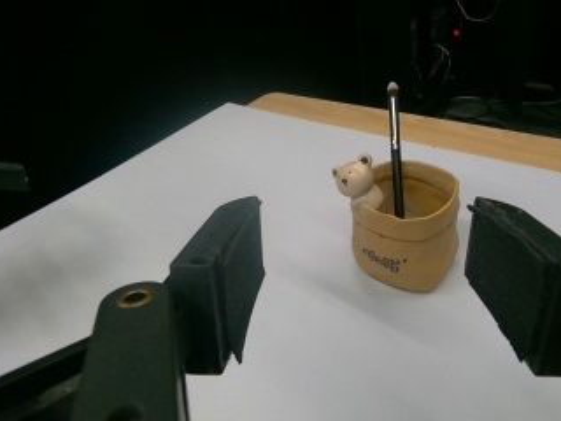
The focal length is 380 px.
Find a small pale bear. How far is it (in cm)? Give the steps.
Position in the image: (353, 174)
Edges: (350, 161), (364, 203)
Size in the image = sqrt((364 - 350)**2 + (203 - 161)**2) = 44 px
True size ~ 3.0 cm
Depth = focal length * true size / size in the image = 380 * 3.0 / 44 = 25.9 cm
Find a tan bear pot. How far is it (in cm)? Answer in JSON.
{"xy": [404, 248], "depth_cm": 26.4}
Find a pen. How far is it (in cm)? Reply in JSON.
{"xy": [397, 118], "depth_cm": 28.9}
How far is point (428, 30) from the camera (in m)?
1.738
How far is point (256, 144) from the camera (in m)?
0.538
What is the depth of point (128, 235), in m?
0.423
